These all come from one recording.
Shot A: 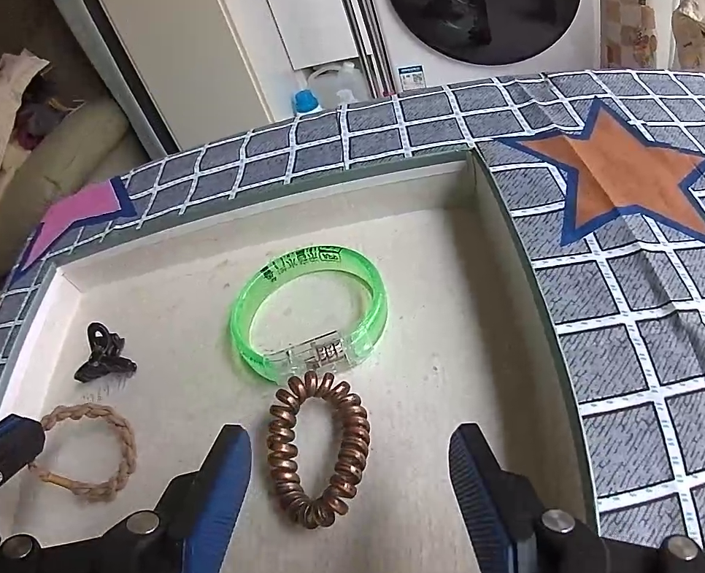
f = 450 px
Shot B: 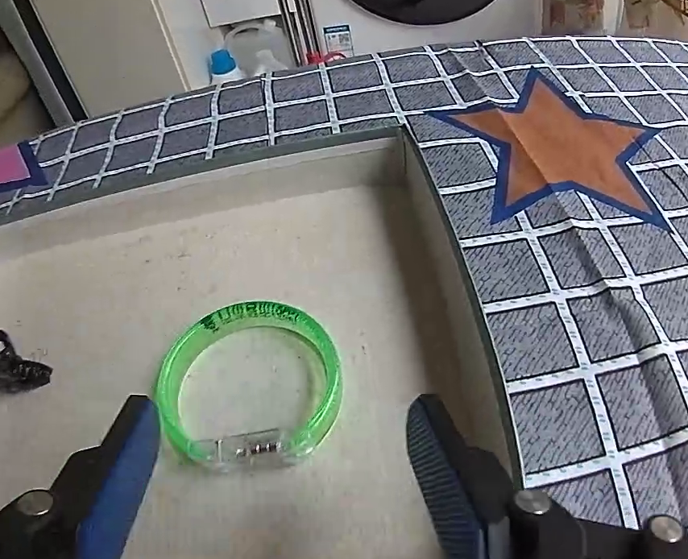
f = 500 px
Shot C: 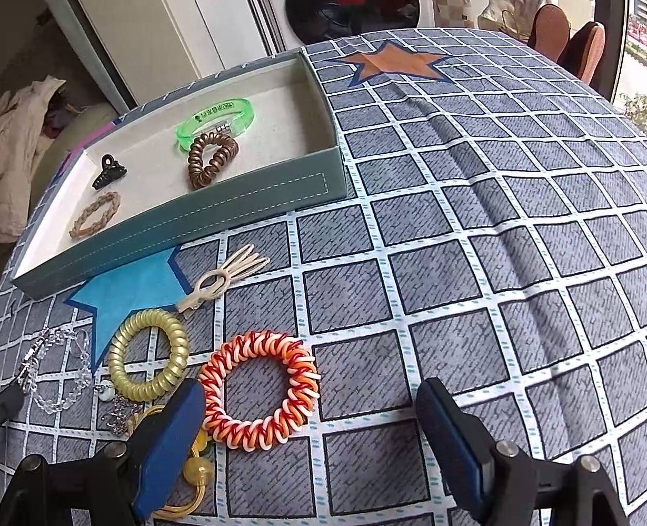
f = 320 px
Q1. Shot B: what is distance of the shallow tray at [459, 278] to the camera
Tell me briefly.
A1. 7.5 inches or so.

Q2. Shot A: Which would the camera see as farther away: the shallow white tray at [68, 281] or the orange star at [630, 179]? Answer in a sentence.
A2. That's the shallow white tray.

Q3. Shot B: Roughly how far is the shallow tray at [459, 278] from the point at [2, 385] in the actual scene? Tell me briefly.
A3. Around 9.2 inches, point to point.

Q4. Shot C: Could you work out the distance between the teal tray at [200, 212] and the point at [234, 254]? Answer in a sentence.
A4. That's roughly 1.3 inches.

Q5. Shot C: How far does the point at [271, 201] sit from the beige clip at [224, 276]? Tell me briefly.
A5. 2.0 inches

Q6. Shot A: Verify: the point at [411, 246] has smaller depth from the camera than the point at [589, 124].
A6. Yes

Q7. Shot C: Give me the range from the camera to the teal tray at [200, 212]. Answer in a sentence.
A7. I'd say 7.1 inches.

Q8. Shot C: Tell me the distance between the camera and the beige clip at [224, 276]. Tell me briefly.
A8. Approximately 6.7 inches.

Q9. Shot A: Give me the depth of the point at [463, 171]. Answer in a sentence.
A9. That's 9.1 inches.

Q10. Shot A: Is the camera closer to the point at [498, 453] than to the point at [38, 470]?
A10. Yes

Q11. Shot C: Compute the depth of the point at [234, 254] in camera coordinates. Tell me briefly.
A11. Maybe 7.1 inches.

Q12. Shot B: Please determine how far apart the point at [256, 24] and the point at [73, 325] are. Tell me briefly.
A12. About 46.1 inches.

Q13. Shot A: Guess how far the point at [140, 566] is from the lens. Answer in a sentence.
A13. I'd say 2.3 inches.

